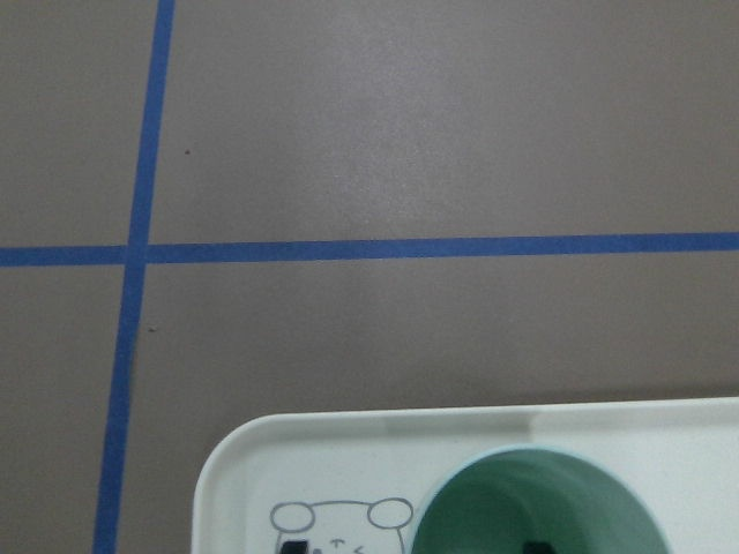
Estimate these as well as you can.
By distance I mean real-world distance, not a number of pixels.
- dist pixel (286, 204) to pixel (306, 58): 9.8 cm
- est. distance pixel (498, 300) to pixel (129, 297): 18.9 cm
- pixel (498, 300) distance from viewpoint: 27.4 cm
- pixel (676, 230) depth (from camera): 28.8 cm
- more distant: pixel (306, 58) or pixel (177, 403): pixel (306, 58)
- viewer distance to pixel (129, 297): 27.2 cm
